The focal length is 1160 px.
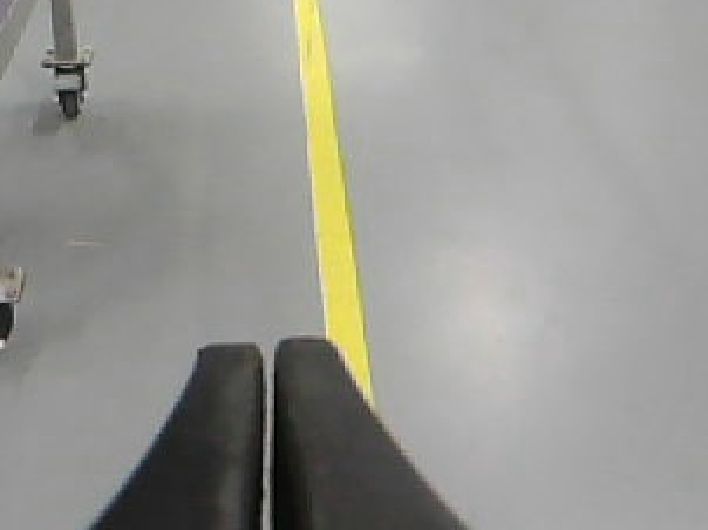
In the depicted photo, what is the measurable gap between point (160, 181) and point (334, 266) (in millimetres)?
391

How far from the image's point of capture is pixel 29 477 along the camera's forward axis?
4.614 ft

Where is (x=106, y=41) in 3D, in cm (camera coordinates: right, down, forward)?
(-54.0, -48.9, 248.1)

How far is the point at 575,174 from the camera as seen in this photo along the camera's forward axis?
203.2cm

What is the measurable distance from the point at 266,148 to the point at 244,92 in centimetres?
24.4

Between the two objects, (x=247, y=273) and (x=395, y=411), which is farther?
(x=247, y=273)

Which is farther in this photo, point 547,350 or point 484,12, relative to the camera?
point 484,12

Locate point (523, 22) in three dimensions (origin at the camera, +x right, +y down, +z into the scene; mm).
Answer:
(380, -542, 2590)

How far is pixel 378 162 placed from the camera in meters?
2.05

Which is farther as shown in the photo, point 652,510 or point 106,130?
point 106,130

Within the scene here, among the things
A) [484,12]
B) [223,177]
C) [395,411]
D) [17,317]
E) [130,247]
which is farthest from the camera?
[484,12]

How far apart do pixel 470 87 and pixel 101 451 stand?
1168 mm

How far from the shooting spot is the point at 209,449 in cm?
9.5

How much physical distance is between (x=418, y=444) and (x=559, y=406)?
19.7 centimetres

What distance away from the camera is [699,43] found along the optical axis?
2504 mm

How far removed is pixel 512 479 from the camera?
143.1 cm

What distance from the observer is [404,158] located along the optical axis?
2.07 meters

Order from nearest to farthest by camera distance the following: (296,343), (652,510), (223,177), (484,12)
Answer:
(296,343)
(652,510)
(223,177)
(484,12)

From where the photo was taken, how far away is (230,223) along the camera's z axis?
1.88 meters

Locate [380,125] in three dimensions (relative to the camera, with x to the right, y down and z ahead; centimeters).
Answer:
(5.2, -26.1, 216.9)

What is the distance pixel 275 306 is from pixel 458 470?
1.297 feet

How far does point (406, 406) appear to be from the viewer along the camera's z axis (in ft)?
5.02

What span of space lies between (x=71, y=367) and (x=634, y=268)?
84.3cm
